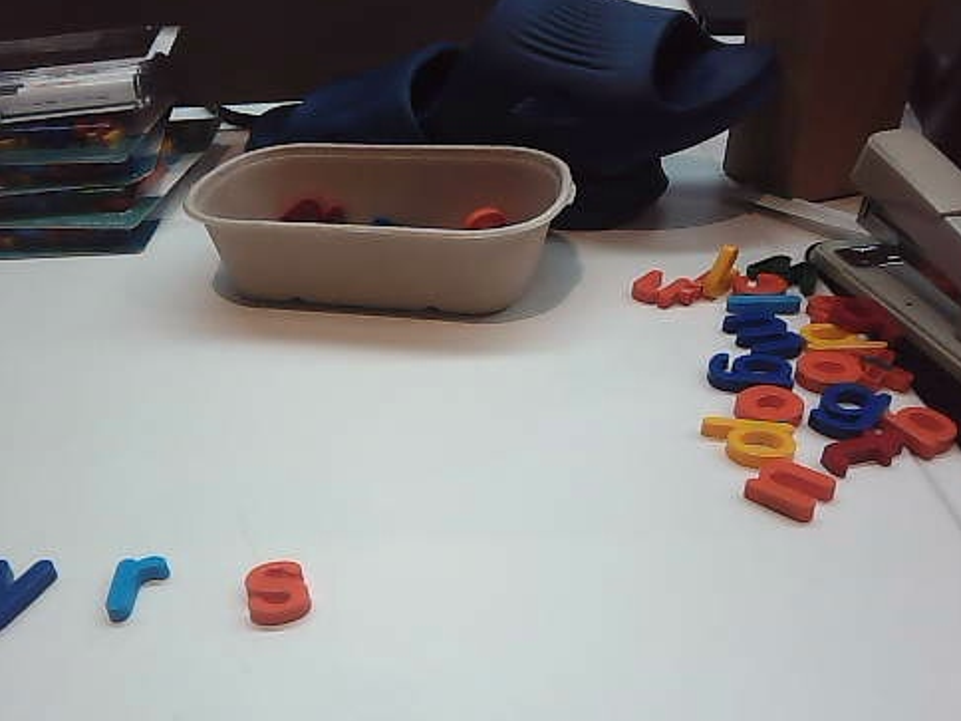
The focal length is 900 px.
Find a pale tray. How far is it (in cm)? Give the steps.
Pixel: (380, 229)
Edges: (205, 226), (546, 231)
Apparent size = √((546 − 205)² + (231 − 226)²) = 341 px
Actual size ≈ 16.1 cm
Depth = focal length × actual size ÷ apparent size = 900 × 16.1 ÷ 341 = 42.5 cm
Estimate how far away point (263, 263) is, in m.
0.438
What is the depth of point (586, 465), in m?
0.336
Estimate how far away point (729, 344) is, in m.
0.398
